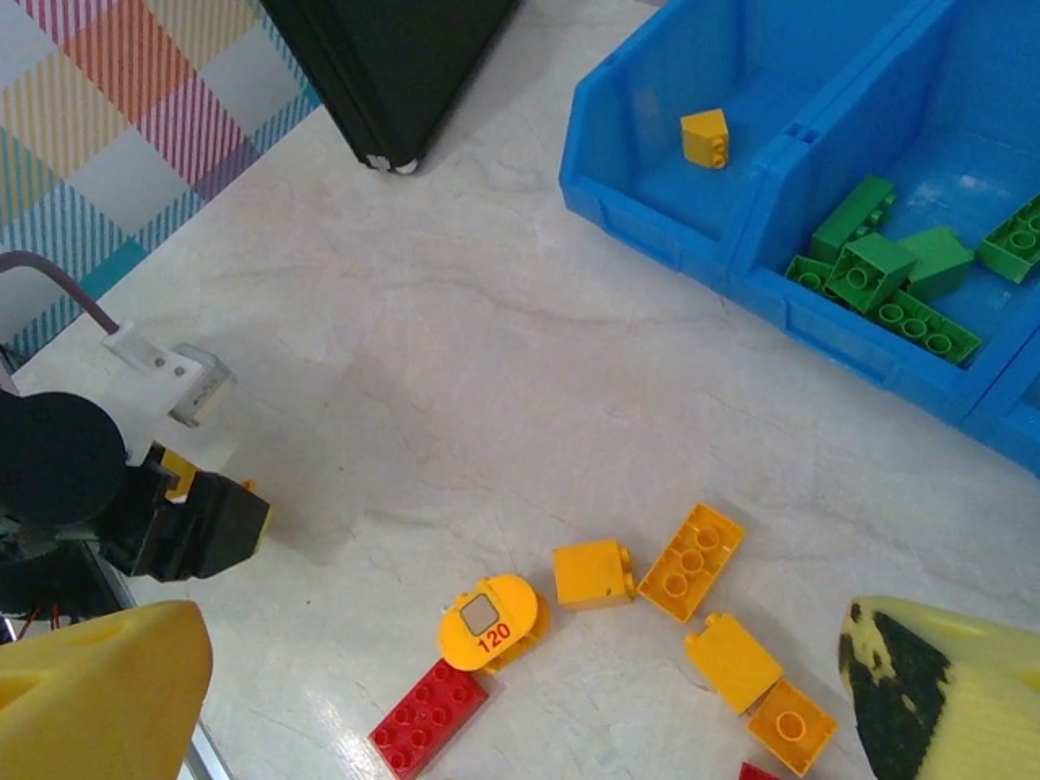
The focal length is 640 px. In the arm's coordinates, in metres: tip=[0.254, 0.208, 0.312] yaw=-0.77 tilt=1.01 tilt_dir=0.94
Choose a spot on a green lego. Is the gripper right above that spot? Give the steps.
Green lego: pixel (862, 215)
Spot straight below the gripper: (647, 728)
Error right in the picture ≈ 0.176 m
Error up in the picture ≈ 0.293 m
Picture right, in the arm's axes = (cos(yaw), sin(yaw)) = (cos(-0.77), sin(-0.77)) = (0.718, -0.696)
Picture up, in the arm's axes = (-sin(yaw), cos(yaw)) = (0.696, 0.718)
Move = error right · picture right + error up · picture up = 0.176 · (0.718, -0.696) + 0.293 · (0.696, 0.718) = (0.330, 0.088) m
New position = tip + move = (0.254, 0.208) + (0.330, 0.088) = (0.584, 0.296) m
Distance to move = √(0.330² + 0.088²) = 0.342 m
Lined up (within 0.02 m)? 0.342 ≥ 0.02, so no
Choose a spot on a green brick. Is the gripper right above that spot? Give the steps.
Green brick: pixel (871, 267)
Spot straight below the gripper: (647, 728)
Error right in the picture ≈ 0.164 m
Error up in the picture ≈ 0.239 m
Picture right, in the arm's axes = (cos(yaw), sin(yaw)) = (cos(-0.77), sin(-0.77)) = (0.718, -0.696)
Picture up, in the arm's axes = (-sin(yaw), cos(yaw)) = (0.696, 0.718)
Move = error right · picture right + error up · picture up = 0.164 · (0.718, -0.696) + 0.239 · (0.696, 0.718) = (0.284, 0.057) m
New position = tip + move = (0.254, 0.208) + (0.284, 0.057) = (0.538, 0.265) m
Distance to move = √(0.284² + 0.057²) = 0.290 m
Lined up (within 0.02 m)? 0.290 ≥ 0.02, so no
